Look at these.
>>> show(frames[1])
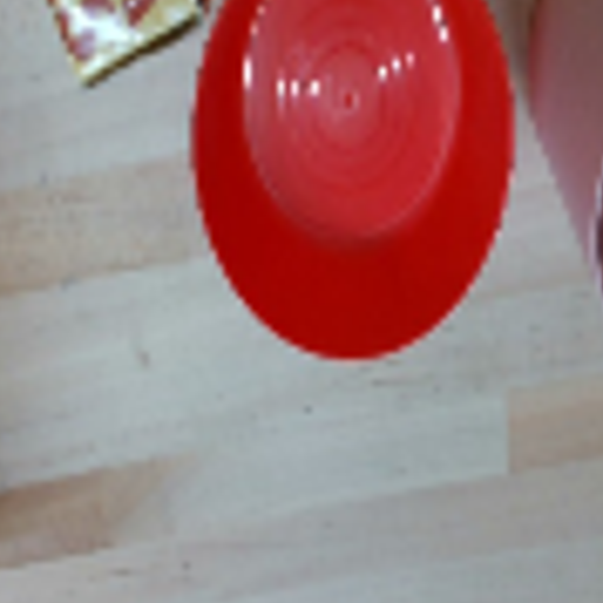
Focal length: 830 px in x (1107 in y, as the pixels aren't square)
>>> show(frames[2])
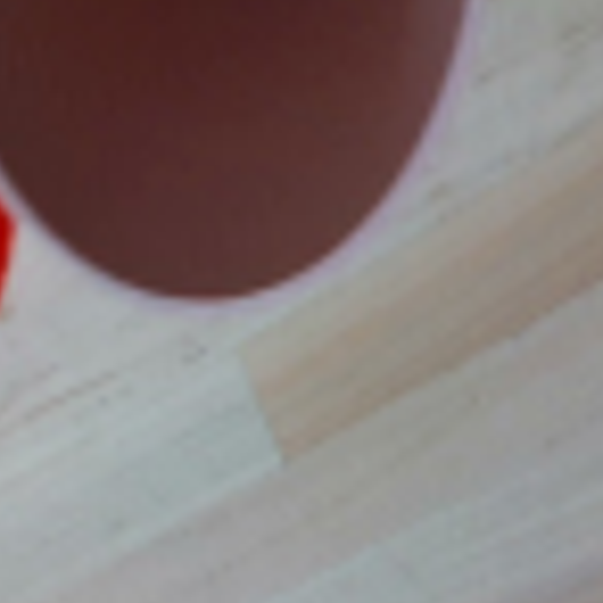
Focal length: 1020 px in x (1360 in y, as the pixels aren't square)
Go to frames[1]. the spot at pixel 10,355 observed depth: 38.0cm
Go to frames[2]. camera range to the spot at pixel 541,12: 24.6cm
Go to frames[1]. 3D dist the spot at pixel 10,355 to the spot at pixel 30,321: 1.7cm
